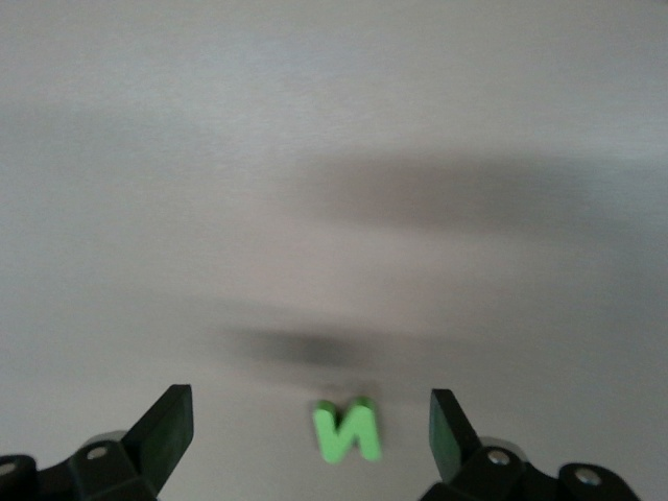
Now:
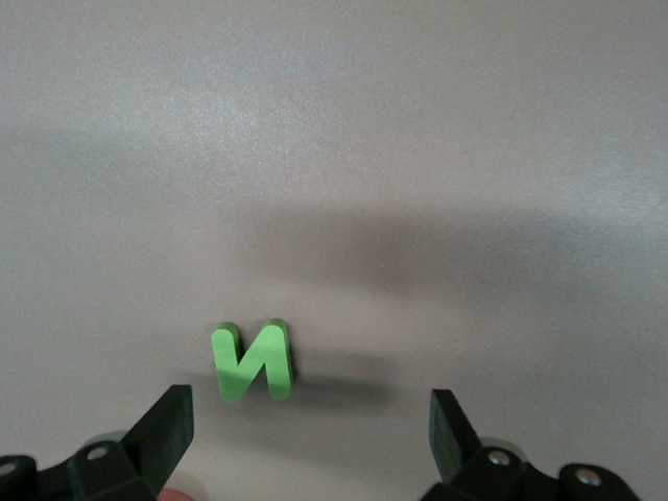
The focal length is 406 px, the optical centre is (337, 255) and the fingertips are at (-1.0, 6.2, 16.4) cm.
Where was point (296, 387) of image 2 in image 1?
[382, 450]
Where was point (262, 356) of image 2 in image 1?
[356, 431]
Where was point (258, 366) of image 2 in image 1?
[352, 439]
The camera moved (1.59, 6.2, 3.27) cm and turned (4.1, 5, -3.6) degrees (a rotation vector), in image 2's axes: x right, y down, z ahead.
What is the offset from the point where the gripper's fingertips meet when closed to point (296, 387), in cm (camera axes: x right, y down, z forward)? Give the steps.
Same point in image 1: (382, 450)
Lens distortion: small
With the camera's turn undone = (382, 450) rotated by (-4.1, -5, 3.6) degrees = (334, 488)
Disparity in y = 488 - 387 = 101 px
Pixels from centre = 488 - 255 = 233 px
Depth = (focal length * move down - pixels from centre * move ahead) / disparity = (406 * 6.2 - 233 * 3.27) / 101 = (2517.2 - 761.91) / 101 = 1755.29 / 101 = 17.4 cm
Right of the camera = (x - centre x) * depth / focal length = (296 - 337) * 17.4 / 406 = -1.8 cm
Down from the camera = (y - centre y) * depth / focal length = (387 - 255) * 17.4 / 406 = 5.7 cm
From the fingertips = (right, down, depth) - fingertips = (-1.8, 5.7, 17.4) - (-1.0, 6.2, 16.4) = (-0.8, -0.5, 1.0) cm
Would closing now pinch that exact spot? maybe
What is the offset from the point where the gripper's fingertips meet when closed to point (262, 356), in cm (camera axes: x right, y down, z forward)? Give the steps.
Same point in image 1: (356, 431)
Lens distortion: small
With the camera's turn undone = (356, 431) rotated by (-4.1, -5, 3.6) degrees = (308, 467)
Disparity in y = 467 - 356 = 111 px
Pixels from centre = 467 - 255 = 212 px
Depth = (focal length * move down - pixels from centre * move ahead) / disparity = (406 * 6.2 - 212 * 3.27) / 111 = (2517.2 - 693.24) / 111 = 1823.96 / 111 = 16.4 cm
Right of the camera = (x - centre x) * depth / focal length = (262 - 337) * 16.4 / 406 = -3.0 cm
Down from the camera = (y - centre y) * depth / focal length = (356 - 255) * 16.4 / 406 = 4.1 cm
From the fingertips = (right, down, depth) - fingertips = (-3.0, 4.1, 16.4) - (-1.0, 6.2, 16.4) = (-2.0, -2.1, 0.0) cm
Would closing now pinch that exact spot? no
